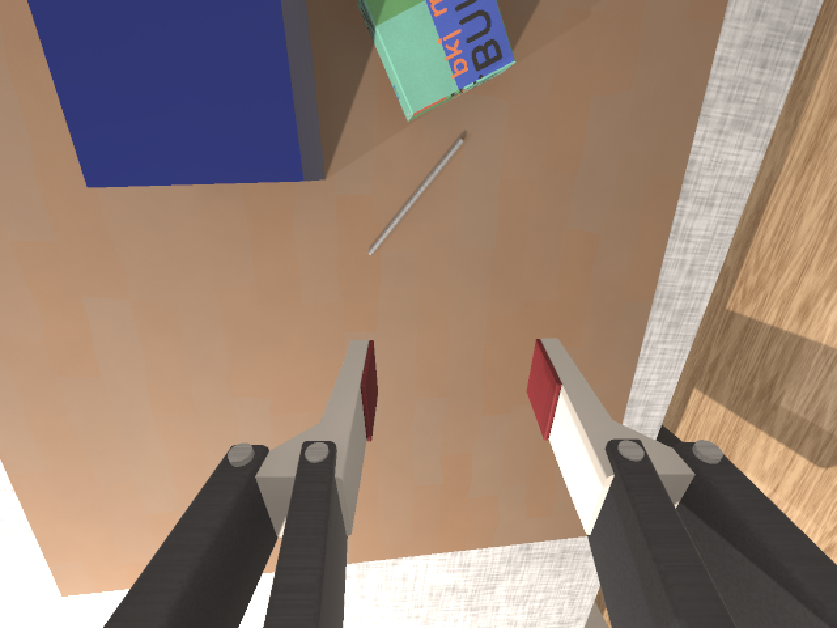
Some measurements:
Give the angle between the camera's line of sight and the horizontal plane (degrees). ~68 degrees
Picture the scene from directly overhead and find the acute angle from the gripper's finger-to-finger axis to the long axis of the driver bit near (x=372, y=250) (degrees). ~49 degrees
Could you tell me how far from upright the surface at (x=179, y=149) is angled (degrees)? ~90 degrees
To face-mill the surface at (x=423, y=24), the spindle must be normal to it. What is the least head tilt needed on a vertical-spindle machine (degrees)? ~0 degrees
